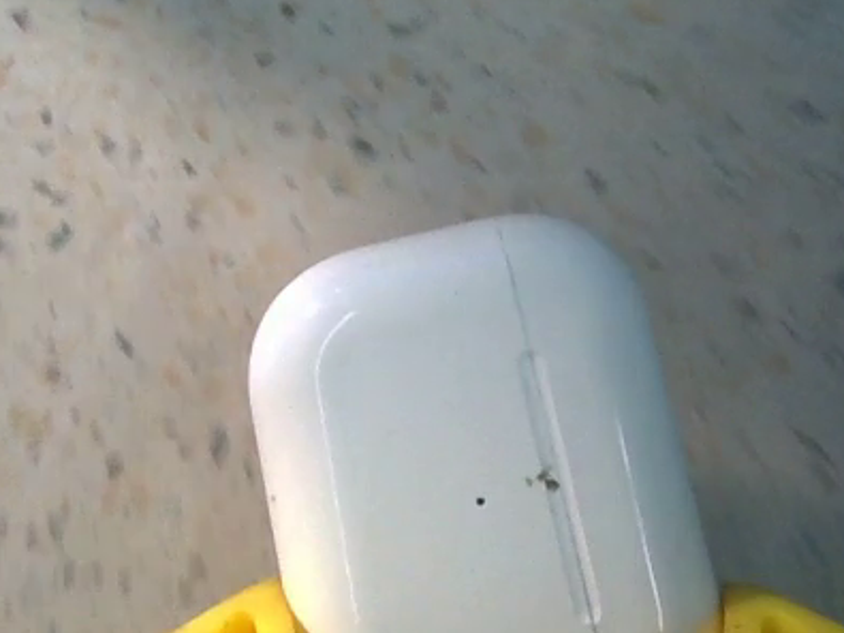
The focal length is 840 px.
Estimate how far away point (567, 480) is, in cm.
8.1
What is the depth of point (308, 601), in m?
0.081
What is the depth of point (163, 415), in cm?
11.4
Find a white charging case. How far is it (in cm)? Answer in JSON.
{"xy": [479, 490], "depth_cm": 8.1}
